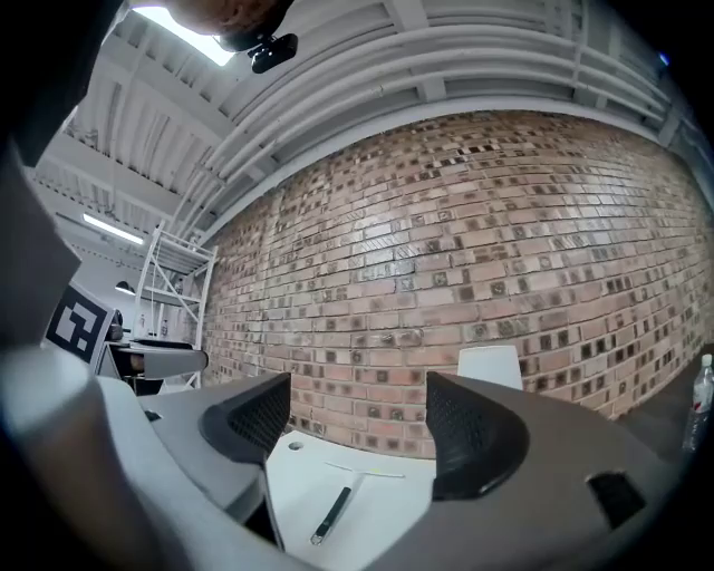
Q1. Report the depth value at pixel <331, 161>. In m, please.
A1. 0.975

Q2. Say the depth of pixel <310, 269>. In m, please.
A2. 0.775

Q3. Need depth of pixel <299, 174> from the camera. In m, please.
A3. 1.106

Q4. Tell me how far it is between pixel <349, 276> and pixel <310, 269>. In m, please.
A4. 0.220

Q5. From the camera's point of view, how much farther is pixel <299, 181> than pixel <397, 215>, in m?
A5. 0.426

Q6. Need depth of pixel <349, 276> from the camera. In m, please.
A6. 0.671

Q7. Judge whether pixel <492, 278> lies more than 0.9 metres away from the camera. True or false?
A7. false

